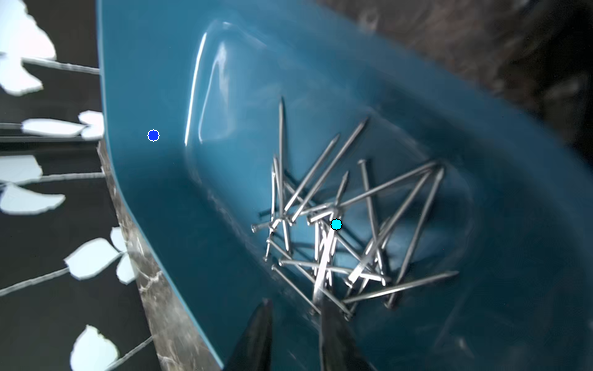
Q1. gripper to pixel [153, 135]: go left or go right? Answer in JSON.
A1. {"value": "left"}

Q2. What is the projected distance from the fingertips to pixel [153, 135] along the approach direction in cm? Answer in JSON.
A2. {"value_cm": 12.3}

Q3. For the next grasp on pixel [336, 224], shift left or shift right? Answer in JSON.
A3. {"value": "right"}

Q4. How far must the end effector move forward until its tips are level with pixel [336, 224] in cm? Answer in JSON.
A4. {"value_cm": 4.6}

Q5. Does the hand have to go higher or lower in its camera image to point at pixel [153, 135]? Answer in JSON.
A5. {"value": "up"}

